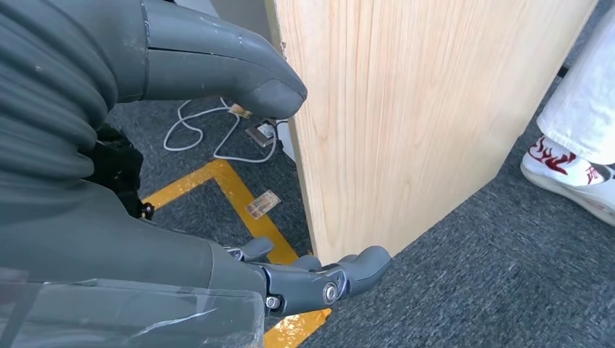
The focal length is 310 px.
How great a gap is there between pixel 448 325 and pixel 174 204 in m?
0.738

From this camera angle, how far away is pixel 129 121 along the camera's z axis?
111.3 cm

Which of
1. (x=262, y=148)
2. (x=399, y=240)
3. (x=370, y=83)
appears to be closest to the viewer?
(x=370, y=83)

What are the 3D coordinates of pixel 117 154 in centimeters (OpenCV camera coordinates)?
(-25.1, -3.1, 41.1)

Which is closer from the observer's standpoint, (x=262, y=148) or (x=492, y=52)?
(x=492, y=52)

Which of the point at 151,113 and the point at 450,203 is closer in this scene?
the point at 450,203

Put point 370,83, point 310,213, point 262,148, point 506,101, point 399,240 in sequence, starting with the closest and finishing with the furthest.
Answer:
1. point 370,83
2. point 310,213
3. point 506,101
4. point 399,240
5. point 262,148

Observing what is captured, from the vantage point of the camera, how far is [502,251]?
28.45 inches

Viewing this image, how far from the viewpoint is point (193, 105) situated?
1.141 meters

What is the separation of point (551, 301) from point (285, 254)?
0.581 meters

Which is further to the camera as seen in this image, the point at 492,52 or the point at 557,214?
the point at 557,214

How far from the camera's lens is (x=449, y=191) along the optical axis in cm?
67.9

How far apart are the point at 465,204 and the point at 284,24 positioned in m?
0.754

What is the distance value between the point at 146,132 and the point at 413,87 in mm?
986

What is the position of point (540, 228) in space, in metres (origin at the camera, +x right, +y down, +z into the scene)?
(0.571, 0.123, 0.754)

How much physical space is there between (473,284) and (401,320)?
0.604 ft

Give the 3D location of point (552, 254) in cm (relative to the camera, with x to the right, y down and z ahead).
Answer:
(56.9, 17.5, 71.3)

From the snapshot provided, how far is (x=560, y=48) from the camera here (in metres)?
0.544

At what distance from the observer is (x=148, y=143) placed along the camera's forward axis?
103.5 cm

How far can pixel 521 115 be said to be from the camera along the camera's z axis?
2.127 ft

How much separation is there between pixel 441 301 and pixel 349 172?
457 mm

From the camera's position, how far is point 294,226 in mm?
803

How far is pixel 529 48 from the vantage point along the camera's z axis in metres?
0.467
